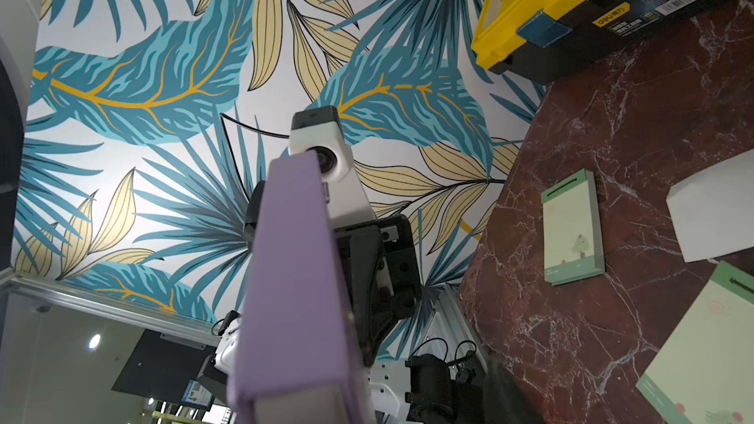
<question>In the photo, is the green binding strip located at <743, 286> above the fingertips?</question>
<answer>yes</answer>
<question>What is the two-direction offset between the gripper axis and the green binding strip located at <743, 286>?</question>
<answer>29.6 centimetres to the right / 10.5 centimetres down</answer>
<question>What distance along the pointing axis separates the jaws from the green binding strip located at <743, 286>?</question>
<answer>15.7 centimetres</answer>
